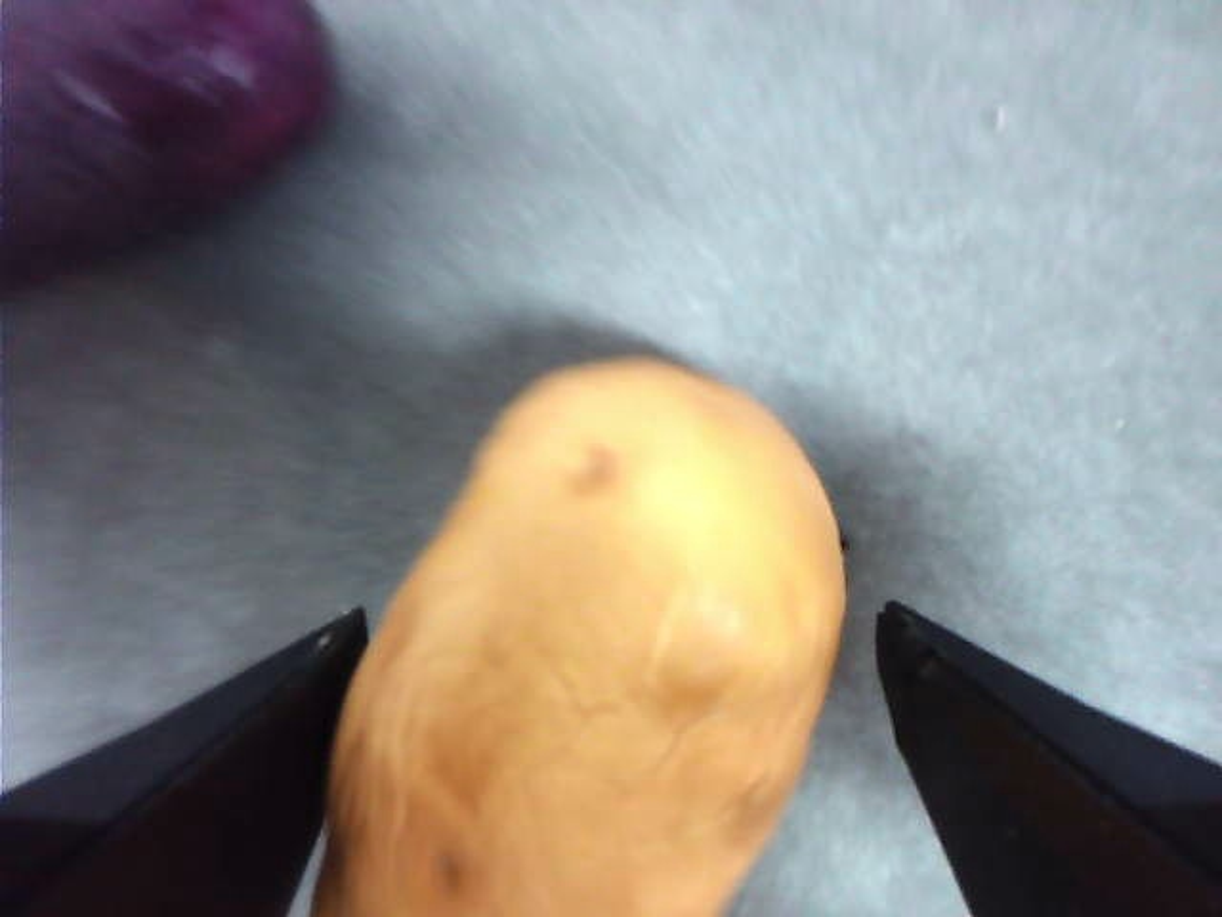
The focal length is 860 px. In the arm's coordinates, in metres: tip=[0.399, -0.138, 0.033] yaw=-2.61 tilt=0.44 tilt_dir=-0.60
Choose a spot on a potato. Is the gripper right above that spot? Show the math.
Potato: at (594, 648)
Spot straight below the gripper: (624, 635)
Error right in the image ≈ 0.004 m
Error up in the image ≈ 0.005 m
Image right, in the arm's axes = (cos(yaw), sin(yaw)) = (cos(-2.61), sin(-2.61)) = (-0.862, -0.507)
Image up, in the arm's axes = (-sin(yaw), cos(yaw)) = (0.507, -0.862)
Move = error right × image right + error up × image up = 0.004 × (-0.862, -0.507) + 0.005 × (0.507, -0.862) = (-0.001, -0.006) m
Target = tip + move = (0.399, -0.138) + (-0.001, -0.006) = (0.398, -0.144) m
Length of the move = √((-0.001)² + (-0.006)²) = 0.006 m
Lined up (within 0.02 m)? 0.006 < 0.02, so yes
